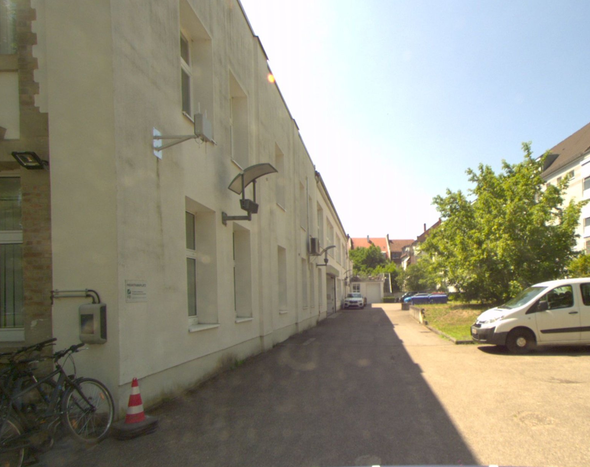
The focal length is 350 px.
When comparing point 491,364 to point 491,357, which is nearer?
point 491,364

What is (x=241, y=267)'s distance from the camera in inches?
370

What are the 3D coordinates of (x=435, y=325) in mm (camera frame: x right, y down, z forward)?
(6589, 4239, 15029)

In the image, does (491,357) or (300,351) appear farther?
(300,351)

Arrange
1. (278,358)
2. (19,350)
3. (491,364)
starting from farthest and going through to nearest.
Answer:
(278,358)
(491,364)
(19,350)

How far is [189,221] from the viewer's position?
762cm

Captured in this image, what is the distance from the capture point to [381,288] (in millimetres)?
57887

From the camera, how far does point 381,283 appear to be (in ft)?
191

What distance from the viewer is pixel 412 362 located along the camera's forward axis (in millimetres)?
7746

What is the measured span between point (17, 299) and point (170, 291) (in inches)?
78.1

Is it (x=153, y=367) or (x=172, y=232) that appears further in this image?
(x=172, y=232)

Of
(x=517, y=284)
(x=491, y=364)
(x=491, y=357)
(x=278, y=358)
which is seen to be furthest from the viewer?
(x=517, y=284)

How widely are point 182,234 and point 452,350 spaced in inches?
298

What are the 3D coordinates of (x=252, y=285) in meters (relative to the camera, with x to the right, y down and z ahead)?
(-1.04, 1.39, 9.51)

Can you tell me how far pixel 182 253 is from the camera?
6446 mm

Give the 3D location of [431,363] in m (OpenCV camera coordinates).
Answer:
(3.26, 3.06, 7.54)

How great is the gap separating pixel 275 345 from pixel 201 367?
15.4ft

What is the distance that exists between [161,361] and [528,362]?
757cm

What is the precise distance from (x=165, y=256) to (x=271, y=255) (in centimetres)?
547

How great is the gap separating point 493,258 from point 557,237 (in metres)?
3.04

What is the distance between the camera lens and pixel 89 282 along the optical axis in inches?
190

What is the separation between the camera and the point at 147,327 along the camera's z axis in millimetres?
5329

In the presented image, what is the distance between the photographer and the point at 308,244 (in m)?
17.6
